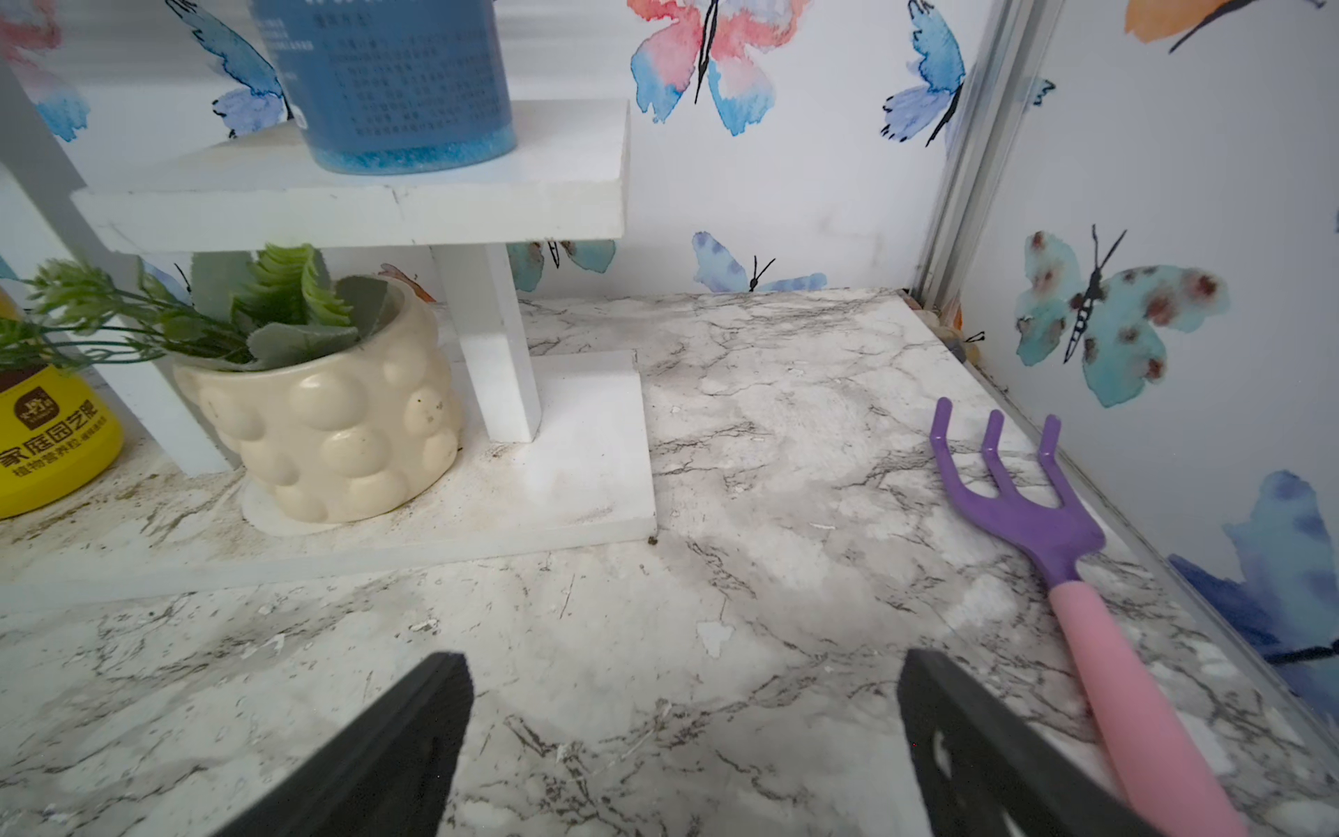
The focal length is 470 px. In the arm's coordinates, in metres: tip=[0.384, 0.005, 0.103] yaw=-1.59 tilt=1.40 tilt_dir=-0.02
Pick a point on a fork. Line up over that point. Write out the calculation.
Fork: pixel (1029, 522)
Where the gripper would land: below the image
Error right in the image ≈ 0.177 m
Error up in the image ≈ 0.113 m
Image right, in the arm's axes = (cos(yaw), sin(yaw)) = (cos(-1.59), sin(-1.59)) = (-0.019, -1.000)
Image up, in the arm's axes = (-sin(yaw), cos(yaw)) = (1.000, -0.019)
Move = error right · image right + error up · image up = 0.177 · (-0.019, -1.000) + 0.113 · (1.000, -0.019) = (0.110, -0.179) m
New position = tip + move = (0.384, 0.005) + (0.110, -0.179) = (0.494, -0.174) m
Distance to move = √(0.110² + (-0.179)²) = 0.210 m
Lined up already (within 0.02 m)? 0.210 ≥ 0.02, so no
